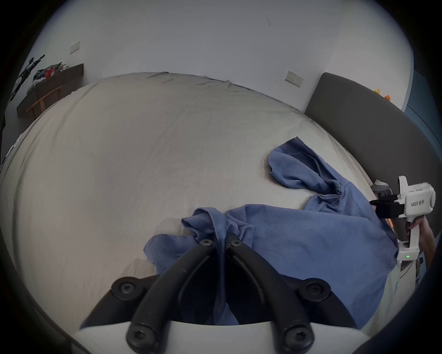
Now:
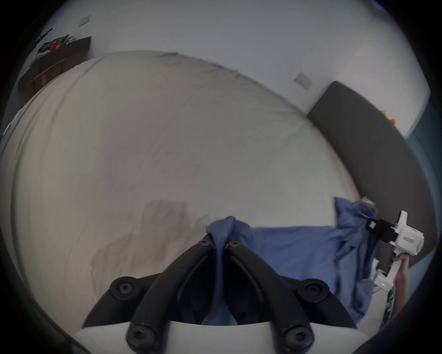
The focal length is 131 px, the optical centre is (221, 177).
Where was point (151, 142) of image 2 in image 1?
[151, 148]
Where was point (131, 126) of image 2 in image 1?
[131, 137]
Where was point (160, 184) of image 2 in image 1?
[163, 185]
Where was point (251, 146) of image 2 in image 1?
[253, 143]
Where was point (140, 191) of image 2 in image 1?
[142, 194]
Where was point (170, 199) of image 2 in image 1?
[174, 199]
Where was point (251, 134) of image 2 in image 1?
[251, 133]
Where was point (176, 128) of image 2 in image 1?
[176, 134]
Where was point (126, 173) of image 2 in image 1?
[127, 178]
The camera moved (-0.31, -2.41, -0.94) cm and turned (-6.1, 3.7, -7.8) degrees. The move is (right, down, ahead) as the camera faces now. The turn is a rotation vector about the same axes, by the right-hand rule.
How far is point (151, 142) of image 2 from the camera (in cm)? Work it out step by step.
Match in image 1: (151, 148)
Lens distortion: too large to triangulate
Depth by eye ≈ 17.4 cm
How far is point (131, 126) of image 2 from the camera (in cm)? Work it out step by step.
Match in image 1: (131, 137)
Lens distortion: too large to triangulate
Depth by eye ≈ 17.3 cm
